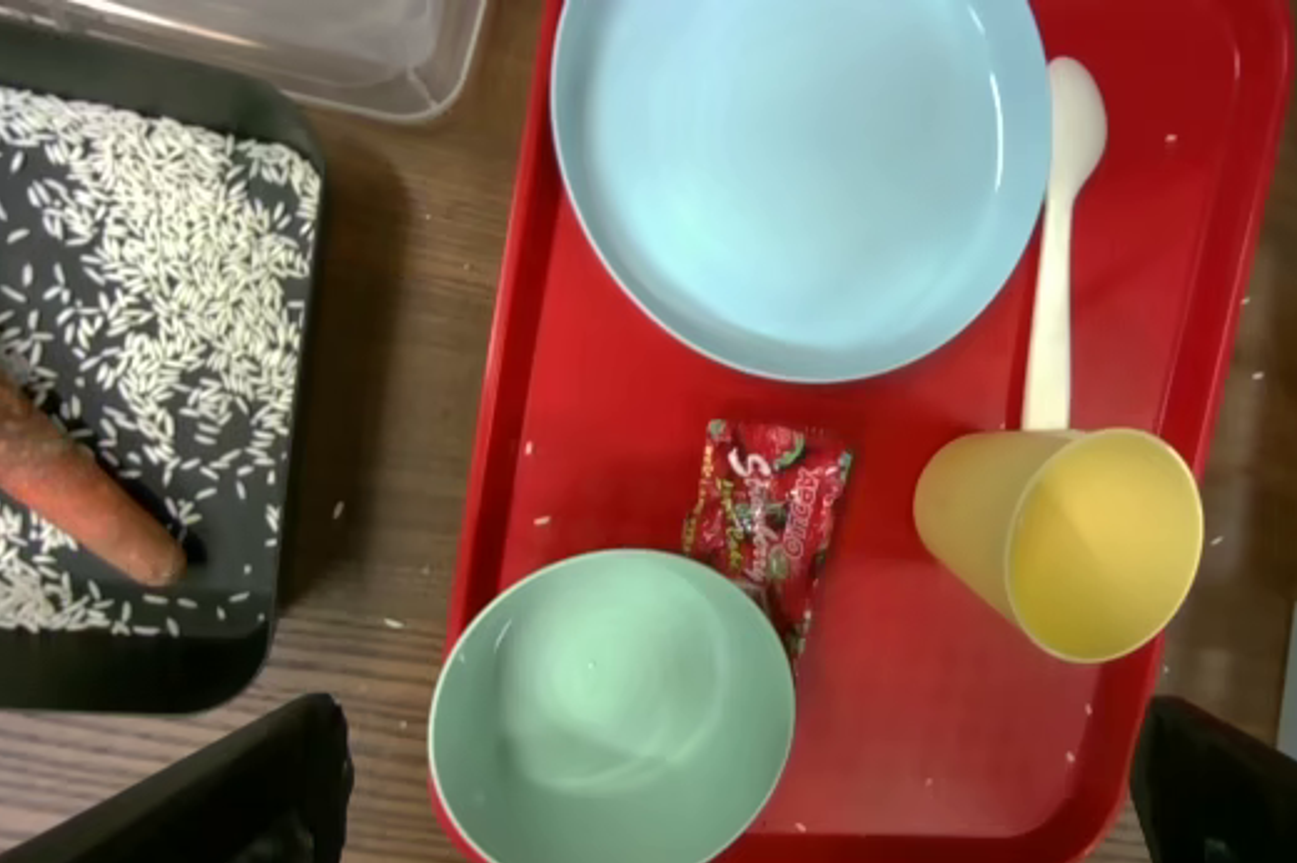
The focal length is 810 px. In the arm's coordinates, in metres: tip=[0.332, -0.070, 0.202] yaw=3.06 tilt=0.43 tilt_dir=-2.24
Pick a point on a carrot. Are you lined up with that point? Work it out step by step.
Carrot: at (6, 440)
Where the gripper would land: (602, 486)
Offset right in the picture ≈ -0.172 m
Offset up in the picture ≈ 0.021 m
Picture right, in the arm's axes = (cos(yaw), sin(yaw)) = (cos(3.06), sin(3.06)) = (-0.997, 0.082)
Picture up, in the arm's axes = (-sin(yaw), cos(yaw)) = (-0.082, -0.997)
Move = offset right · picture right + offset up · picture up = -0.172 · (-0.997, 0.082) + 0.021 · (-0.082, -0.997) = (0.170, -0.035) m
Goal = tip + move = (0.332, -0.070) + (0.170, -0.035) = (0.502, -0.105) m
Length of the move = √(0.170² + (-0.035)²) = 0.174 m
Lined up (within 0.02 m)? 0.174 ≥ 0.02, so no
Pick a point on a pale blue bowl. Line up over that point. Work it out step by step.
Pale blue bowl: at (804, 138)
Where the gripper would land: (602, 486)
Offset right in the picture ≈ 0.074 m
Offset up in the picture ≈ 0.128 m
Picture right, in the arm's axes = (cos(yaw), sin(yaw)) = (cos(3.06), sin(3.06)) = (-0.997, 0.082)
Picture up, in the arm's axes = (-sin(yaw), cos(yaw)) = (-0.082, -0.997)
Move = offset right · picture right + offset up · picture up = 0.074 · (-0.997, 0.082) + 0.128 · (-0.082, -0.997) = (-0.084, -0.122) m
Goal = tip + move = (0.332, -0.070) + (-0.084, -0.122) = (0.248, -0.192) m
Length of the move = √((-0.084)² + (-0.122)²) = 0.148 m
Lined up before moving (within 0.02 m)? 0.148 ≥ 0.02, so no
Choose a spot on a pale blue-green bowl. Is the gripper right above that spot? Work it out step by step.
Pale blue-green bowl: at (614, 697)
Where the gripper would land: (602, 486)
Offset right in the picture ≈ 0.004 m
Offset up in the picture ≈ -0.081 m
Picture right, in the arm's axes = (cos(yaw), sin(yaw)) = (cos(3.06), sin(3.06)) = (-0.997, 0.082)
Picture up, in the arm's axes = (-sin(yaw), cos(yaw)) = (-0.082, -0.997)
Move = offset right · picture right + offset up · picture up = 0.004 · (-0.997, 0.082) + (-0.081) · (-0.082, -0.997) = (0.003, 0.081) m
Goal = tip + move = (0.332, -0.070) + (0.003, 0.081) = (0.335, 0.011) m
Length of the move = √(0.003² + 0.081²) = 0.081 m
Lined up (within 0.02 m)? 0.081 ≥ 0.02, so no
